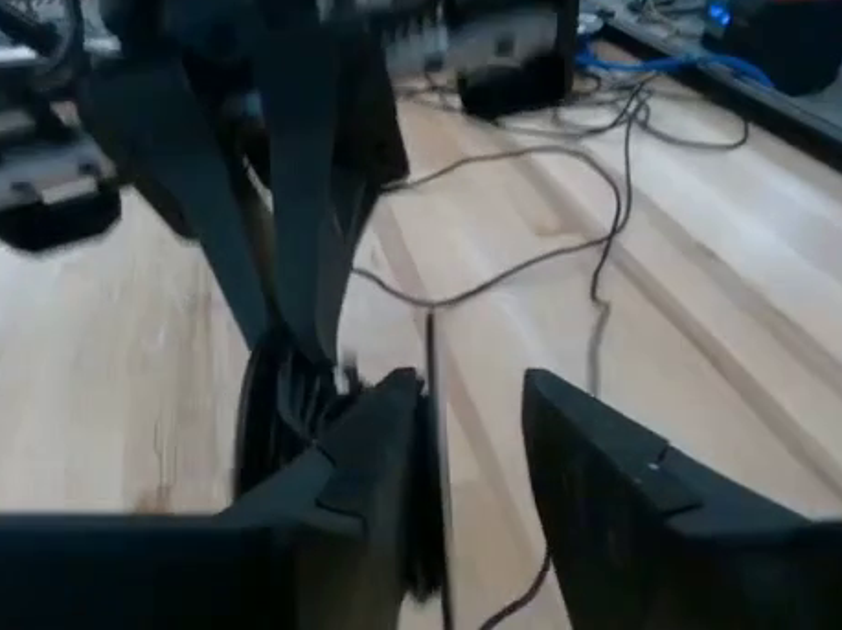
Prompt: how far to strafe and how far to raise or lower to aim at the coil located at [276, 419]
(in centimetres) Just the number. Positive means left and down.
Response: (+3.6, +0.4)

Prompt: The coil located at [276, 419] is how far from the camera in centimetres? Just the number.
Response: 10.9

